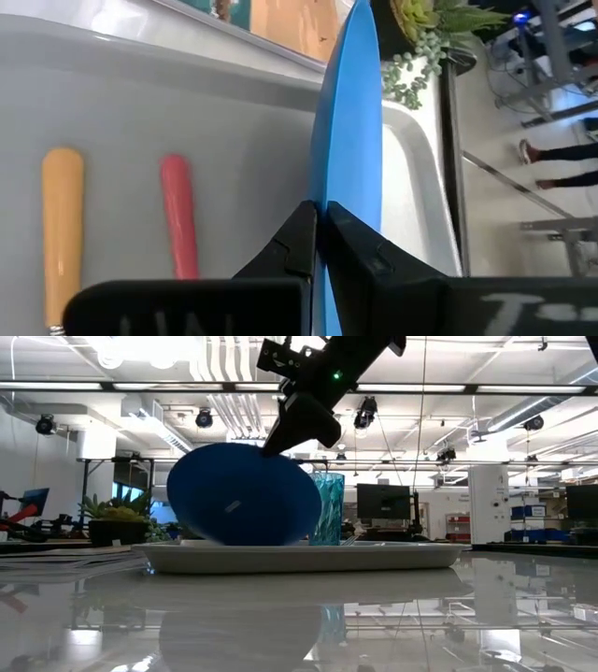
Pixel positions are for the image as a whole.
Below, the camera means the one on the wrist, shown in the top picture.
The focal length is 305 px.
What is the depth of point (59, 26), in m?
0.18
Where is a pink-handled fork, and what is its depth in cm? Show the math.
Position in the image: (178, 224)
Endpoints: (166, 218), (192, 215)
Span in pixels = √((192 − 166)² + (218 − 215)²) = 26 px
Physical span ≈ 1.7 cm
Distance = focal length × physical span / span in pixels = 305 × 1.7 / 26 = 19.9 cm
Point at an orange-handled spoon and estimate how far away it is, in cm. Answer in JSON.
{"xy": [62, 229], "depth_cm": 16.6}
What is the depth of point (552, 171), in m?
3.43
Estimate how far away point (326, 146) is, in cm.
10.8
